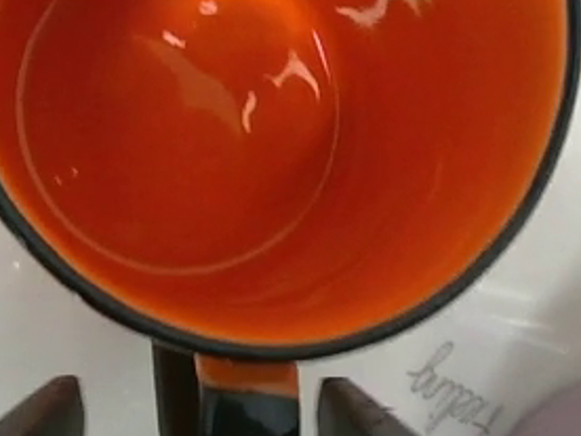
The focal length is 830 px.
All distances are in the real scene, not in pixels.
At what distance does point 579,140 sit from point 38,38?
142 millimetres

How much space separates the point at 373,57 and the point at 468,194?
0.130 ft

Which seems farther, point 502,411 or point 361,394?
point 502,411

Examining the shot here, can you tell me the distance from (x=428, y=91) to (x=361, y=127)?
0.87 inches

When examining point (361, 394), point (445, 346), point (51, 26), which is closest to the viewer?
point (361, 394)

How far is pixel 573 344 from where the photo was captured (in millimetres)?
222

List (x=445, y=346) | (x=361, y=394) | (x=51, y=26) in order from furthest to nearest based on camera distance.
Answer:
(x=445, y=346) > (x=51, y=26) > (x=361, y=394)

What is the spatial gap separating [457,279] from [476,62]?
38mm

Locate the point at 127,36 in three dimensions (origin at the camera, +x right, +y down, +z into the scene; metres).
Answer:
(-0.032, -0.036, 0.164)

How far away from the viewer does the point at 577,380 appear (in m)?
0.222

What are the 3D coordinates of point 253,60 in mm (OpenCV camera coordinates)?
(-8, -31, 169)

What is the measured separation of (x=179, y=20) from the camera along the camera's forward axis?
0.543 ft

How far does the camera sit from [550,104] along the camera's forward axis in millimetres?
120

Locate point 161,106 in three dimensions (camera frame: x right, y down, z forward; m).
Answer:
(-0.026, -0.022, 0.168)

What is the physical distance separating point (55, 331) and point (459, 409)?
103 mm

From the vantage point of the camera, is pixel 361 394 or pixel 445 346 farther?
pixel 445 346

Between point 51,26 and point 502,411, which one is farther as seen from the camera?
point 502,411

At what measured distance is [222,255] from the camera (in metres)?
0.170

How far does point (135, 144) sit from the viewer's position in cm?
16.6

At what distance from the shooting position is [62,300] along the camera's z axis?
0.182 m

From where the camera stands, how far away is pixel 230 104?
0.171 m

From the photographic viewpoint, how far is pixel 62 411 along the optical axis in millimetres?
121

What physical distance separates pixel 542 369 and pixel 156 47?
5.08 inches
